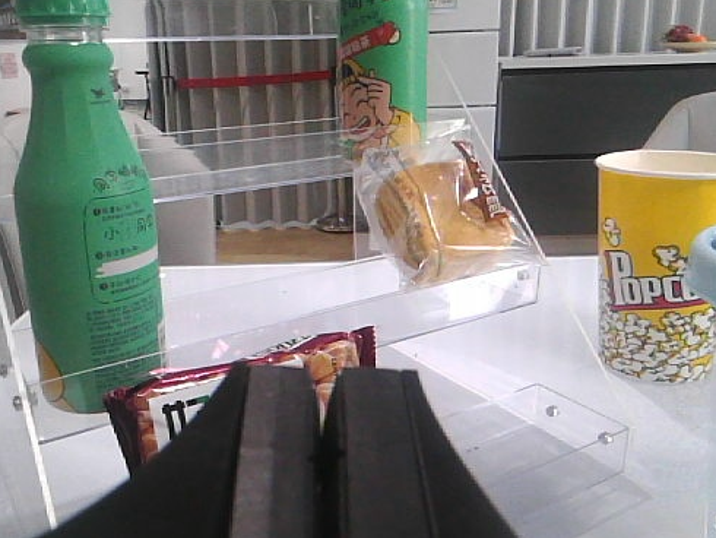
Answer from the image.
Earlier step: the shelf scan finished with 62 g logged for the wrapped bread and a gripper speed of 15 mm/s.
Report the depth value at point <72, 180>. Answer in cm. Roughly is fine.
Answer: 33
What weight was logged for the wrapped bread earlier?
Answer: 62 g
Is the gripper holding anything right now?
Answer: It doesn't appear to be holding anything.
Tell me the distance between the maroon snack packet seen at <173, 405> and the bread seen at <443, 215>. Answer in cm. Roughly is fine.
Answer: 22
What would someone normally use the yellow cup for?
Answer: Holding popcorn
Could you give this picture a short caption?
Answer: Snacks and green bottles are arranged around a clear stand on a white table.
